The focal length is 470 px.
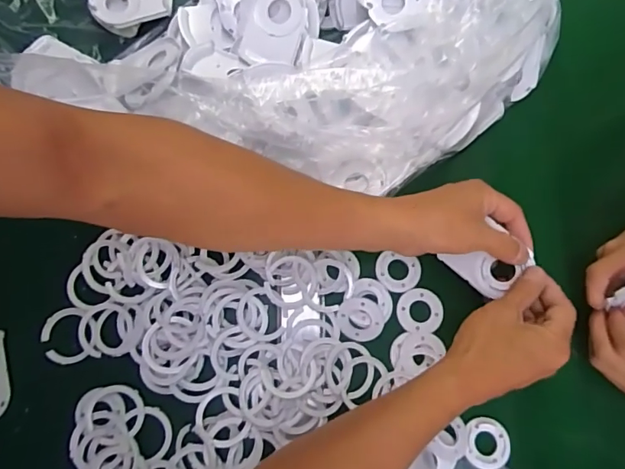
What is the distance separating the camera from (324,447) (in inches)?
13.62

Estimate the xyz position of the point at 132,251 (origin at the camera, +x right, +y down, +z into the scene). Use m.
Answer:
(-0.175, 0.017, 0.456)

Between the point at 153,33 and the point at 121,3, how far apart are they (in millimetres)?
45

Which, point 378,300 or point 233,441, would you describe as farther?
point 378,300

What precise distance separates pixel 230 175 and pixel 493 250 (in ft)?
0.75

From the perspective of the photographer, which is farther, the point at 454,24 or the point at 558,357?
the point at 454,24

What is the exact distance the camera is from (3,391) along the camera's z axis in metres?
0.44

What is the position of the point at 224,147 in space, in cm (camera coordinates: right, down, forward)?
(-6.5, -6.4, 34.5)

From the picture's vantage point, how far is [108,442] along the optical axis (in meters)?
0.42

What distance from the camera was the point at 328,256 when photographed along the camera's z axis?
0.46m

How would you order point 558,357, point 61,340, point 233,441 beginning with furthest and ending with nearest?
point 61,340, point 233,441, point 558,357

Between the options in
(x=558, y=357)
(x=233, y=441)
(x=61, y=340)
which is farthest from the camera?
(x=61, y=340)

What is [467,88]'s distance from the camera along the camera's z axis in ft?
1.45

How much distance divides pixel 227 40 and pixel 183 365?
33.8cm

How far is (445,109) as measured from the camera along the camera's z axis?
0.43m

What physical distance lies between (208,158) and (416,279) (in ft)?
0.80

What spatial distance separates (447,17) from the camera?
1.455 feet

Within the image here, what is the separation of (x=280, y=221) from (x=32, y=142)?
6.52 inches

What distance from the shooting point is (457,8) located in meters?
0.44

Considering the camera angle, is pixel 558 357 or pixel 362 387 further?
pixel 362 387

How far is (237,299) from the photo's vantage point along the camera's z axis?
445 mm

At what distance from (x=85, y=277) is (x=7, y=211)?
192mm

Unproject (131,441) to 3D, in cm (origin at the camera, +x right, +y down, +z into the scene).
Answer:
(-16.2, 18.4, 41.9)
